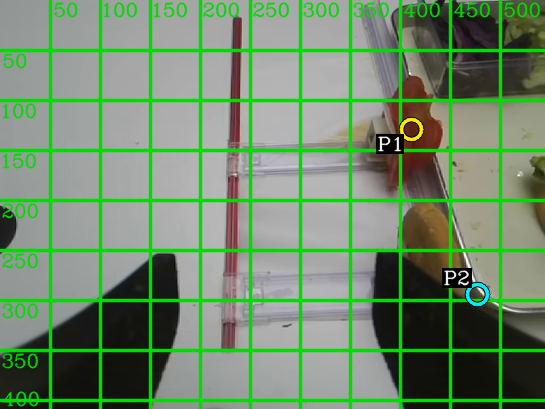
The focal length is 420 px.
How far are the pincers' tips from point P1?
about 11.0 inches

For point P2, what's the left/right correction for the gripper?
6.0 inches right

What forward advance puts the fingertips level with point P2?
about 6.3 inches

